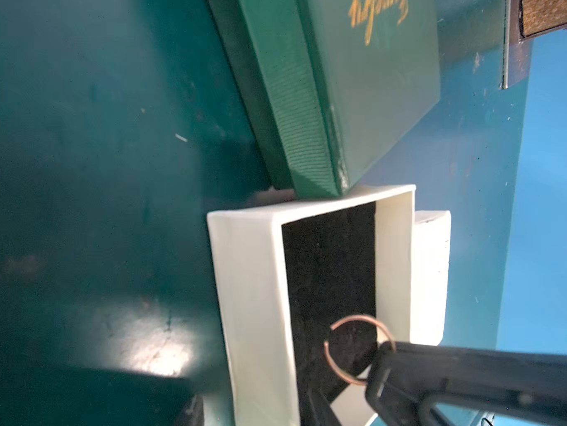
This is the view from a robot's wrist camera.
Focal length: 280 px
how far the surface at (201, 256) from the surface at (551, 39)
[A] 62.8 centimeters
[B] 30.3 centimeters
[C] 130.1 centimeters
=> [A] 62.8 centimeters
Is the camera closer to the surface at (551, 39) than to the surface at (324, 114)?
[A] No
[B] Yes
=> [A] No
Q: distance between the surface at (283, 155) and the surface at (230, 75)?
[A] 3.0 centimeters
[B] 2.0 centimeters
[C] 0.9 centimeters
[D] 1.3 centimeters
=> [A] 3.0 centimeters
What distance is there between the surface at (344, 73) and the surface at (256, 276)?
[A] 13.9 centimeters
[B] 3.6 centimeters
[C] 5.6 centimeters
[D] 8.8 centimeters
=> [C] 5.6 centimeters
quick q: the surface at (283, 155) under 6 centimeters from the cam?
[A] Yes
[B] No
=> [B] No
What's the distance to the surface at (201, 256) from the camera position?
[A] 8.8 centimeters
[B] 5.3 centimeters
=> [A] 8.8 centimeters
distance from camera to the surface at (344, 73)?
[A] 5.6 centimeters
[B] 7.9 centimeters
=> [B] 7.9 centimeters
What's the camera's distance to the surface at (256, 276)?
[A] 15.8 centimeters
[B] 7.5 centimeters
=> [B] 7.5 centimeters
